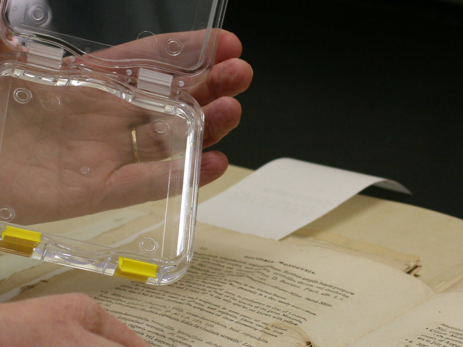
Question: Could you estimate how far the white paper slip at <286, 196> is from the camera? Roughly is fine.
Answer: 94 centimeters

